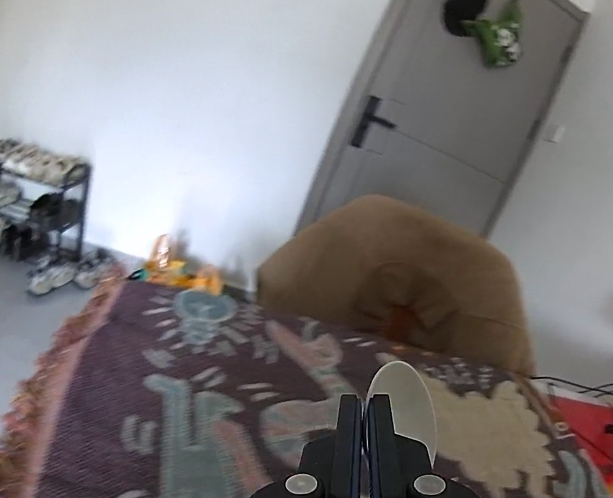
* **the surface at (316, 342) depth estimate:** 49.5 cm.
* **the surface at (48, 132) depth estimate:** 149.9 cm.
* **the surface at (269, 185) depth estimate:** 164.3 cm.
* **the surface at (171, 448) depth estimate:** 28.1 cm.
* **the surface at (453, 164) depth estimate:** 160.4 cm.
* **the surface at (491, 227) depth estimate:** 170.2 cm.
